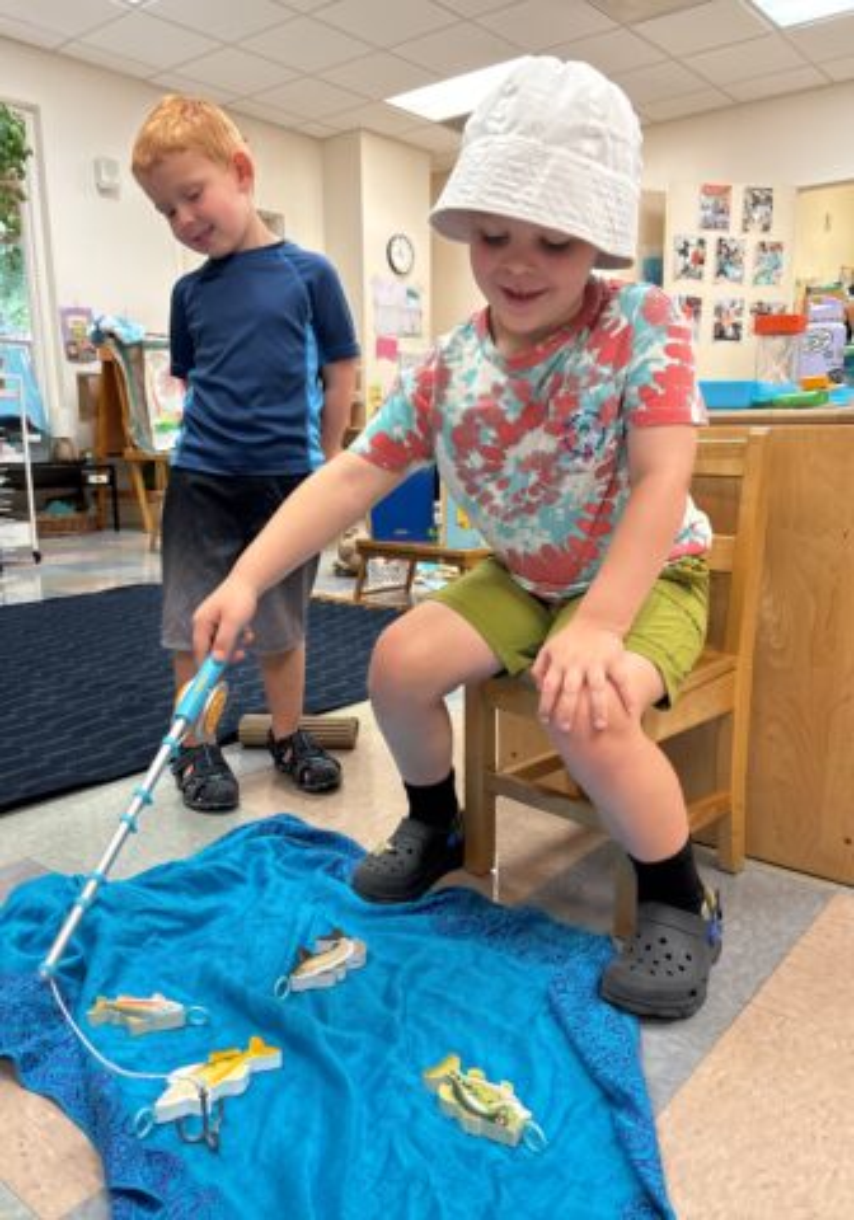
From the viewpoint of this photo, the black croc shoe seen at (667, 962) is 1.44 metres away.
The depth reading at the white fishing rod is 1.39 metres.
